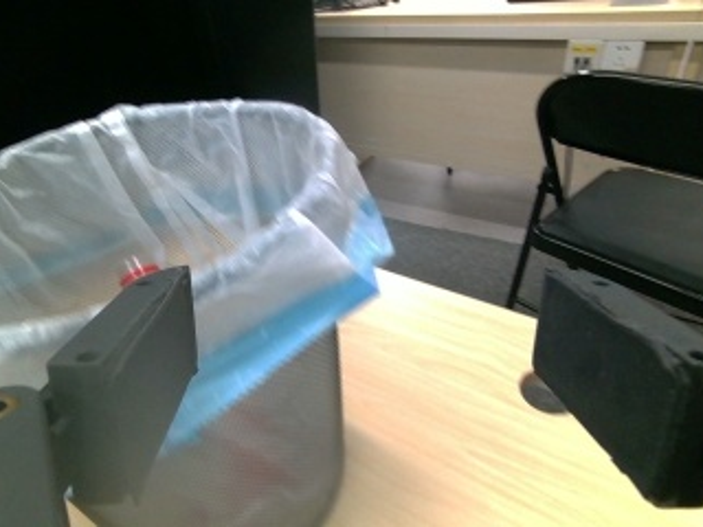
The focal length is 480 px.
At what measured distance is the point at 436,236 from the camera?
1.897 metres

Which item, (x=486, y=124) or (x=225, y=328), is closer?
(x=225, y=328)

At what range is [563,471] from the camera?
37.9cm

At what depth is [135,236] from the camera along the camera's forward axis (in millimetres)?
360

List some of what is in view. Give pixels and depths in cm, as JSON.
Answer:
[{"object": "blue hem", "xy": [280, 348], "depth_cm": 18.1}]

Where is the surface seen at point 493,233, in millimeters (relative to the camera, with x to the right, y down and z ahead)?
(542, -115, 1879)

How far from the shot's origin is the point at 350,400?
1.480 ft

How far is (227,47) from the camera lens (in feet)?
4.673

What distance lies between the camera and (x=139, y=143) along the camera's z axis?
334mm

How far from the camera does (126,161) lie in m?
0.333

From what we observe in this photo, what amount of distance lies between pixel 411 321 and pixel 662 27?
45.89 inches

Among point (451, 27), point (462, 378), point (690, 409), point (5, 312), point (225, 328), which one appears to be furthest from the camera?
point (451, 27)

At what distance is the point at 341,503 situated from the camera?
37.1cm

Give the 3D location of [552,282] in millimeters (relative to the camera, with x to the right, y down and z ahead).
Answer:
(38, 3, 92)

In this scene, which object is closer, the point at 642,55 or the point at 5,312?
the point at 5,312

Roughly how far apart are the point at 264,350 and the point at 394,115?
1.734 meters

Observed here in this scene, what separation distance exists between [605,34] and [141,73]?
1256 mm

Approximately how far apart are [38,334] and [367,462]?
311mm
